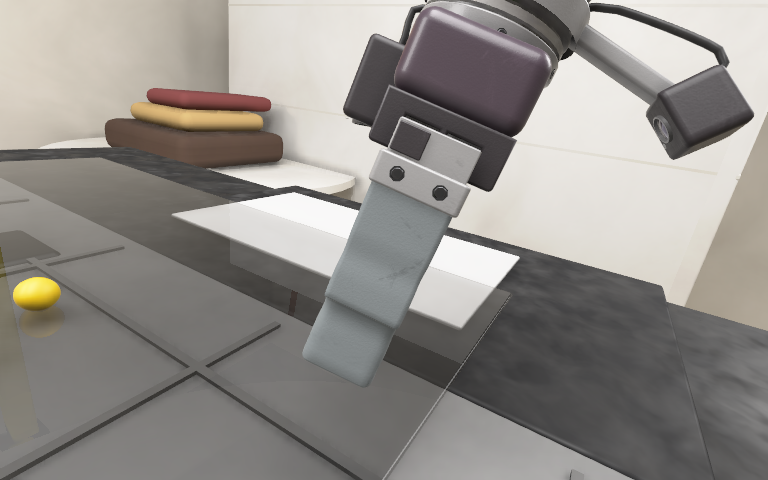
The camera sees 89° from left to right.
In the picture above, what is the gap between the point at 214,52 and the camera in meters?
2.169

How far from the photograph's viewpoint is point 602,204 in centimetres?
120.5

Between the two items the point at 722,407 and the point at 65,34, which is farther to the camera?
the point at 65,34

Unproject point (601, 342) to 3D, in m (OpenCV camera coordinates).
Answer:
(0.193, 0.091, 0.347)

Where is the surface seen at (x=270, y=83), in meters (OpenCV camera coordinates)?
(-0.513, -0.707, 1.766)

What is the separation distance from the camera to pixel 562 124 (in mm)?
1212

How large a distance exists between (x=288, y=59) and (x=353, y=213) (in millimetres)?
1350

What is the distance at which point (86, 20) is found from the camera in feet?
5.395

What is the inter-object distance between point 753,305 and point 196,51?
287.5cm

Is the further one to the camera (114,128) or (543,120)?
(114,128)

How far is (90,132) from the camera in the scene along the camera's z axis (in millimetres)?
1766

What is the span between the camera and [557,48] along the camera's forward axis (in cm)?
15.3

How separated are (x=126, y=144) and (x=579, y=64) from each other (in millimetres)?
1548

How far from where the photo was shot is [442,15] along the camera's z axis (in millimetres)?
129

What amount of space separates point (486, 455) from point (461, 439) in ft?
0.051

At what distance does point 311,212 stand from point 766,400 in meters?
0.529

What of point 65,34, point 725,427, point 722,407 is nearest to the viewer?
point 725,427

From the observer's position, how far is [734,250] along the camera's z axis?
1.615m

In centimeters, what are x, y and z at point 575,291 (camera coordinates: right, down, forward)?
(22.0, 5.9, 44.9)

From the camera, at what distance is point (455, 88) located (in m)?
0.132

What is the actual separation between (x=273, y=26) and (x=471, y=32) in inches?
72.72

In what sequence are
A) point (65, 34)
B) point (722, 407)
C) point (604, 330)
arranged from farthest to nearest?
1. point (65, 34)
2. point (604, 330)
3. point (722, 407)

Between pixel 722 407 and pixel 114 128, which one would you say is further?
pixel 114 128
